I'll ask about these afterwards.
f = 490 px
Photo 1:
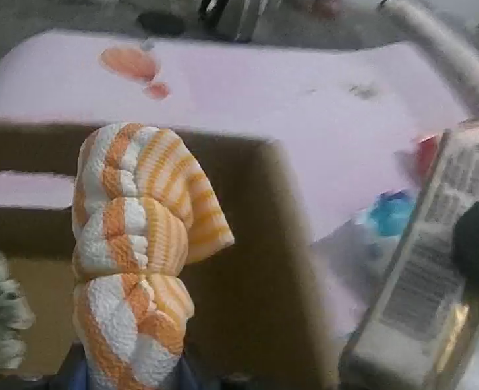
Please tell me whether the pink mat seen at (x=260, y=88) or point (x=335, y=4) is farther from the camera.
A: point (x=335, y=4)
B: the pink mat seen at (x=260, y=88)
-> A
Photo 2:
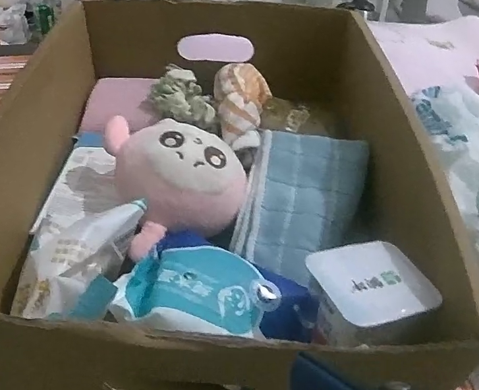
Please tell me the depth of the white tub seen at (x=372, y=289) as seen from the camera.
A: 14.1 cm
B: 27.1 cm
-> B
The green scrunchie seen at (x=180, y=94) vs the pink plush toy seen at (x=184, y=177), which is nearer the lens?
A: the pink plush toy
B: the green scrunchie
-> A
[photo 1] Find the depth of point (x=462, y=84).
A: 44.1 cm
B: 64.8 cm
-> B
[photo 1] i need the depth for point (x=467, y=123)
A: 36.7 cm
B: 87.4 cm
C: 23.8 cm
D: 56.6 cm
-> D
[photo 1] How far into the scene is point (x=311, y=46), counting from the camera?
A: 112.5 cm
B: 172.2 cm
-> B
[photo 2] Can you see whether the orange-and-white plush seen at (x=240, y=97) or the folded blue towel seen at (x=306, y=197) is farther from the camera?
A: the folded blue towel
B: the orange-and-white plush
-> B
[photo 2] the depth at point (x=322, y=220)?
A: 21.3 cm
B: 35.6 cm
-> B
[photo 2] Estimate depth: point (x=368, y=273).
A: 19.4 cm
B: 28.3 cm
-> B
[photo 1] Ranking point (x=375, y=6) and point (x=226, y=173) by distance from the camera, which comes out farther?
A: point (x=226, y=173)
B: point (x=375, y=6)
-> B
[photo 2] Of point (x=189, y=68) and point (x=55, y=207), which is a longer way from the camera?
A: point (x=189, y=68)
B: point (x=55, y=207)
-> A
